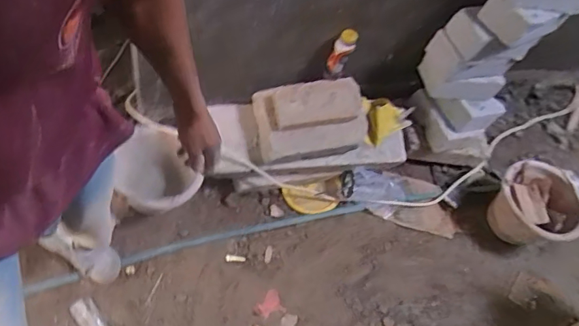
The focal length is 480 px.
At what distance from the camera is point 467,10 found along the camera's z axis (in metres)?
1.467

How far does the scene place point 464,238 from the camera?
1665 mm

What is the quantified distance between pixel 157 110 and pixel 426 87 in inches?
34.92

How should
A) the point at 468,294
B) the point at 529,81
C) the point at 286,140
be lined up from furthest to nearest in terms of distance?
the point at 529,81 > the point at 468,294 > the point at 286,140

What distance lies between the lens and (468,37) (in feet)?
4.819

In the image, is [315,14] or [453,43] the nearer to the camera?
[315,14]

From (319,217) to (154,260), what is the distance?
53.8 cm

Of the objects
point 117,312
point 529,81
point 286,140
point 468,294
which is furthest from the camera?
point 529,81

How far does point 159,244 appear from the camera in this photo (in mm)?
1344

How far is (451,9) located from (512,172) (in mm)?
592

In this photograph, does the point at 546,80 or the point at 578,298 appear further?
the point at 546,80

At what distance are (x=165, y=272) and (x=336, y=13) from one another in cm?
84.8

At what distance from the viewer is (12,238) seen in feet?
1.496

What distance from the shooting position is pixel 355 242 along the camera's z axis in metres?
1.533

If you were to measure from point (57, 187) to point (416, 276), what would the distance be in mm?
1272

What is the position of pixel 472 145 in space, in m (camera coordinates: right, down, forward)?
(0.621, -0.054, 1.799)

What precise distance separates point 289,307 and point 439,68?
845 mm

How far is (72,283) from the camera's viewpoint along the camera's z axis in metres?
1.248

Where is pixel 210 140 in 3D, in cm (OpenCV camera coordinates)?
(-12.1, -3.4, 72.1)

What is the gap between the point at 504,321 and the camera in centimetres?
154.8

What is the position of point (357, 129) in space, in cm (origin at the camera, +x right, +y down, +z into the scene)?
(19.2, -9.4, 148.7)

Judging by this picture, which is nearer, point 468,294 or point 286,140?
point 286,140

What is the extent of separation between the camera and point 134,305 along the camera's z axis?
4.070ft
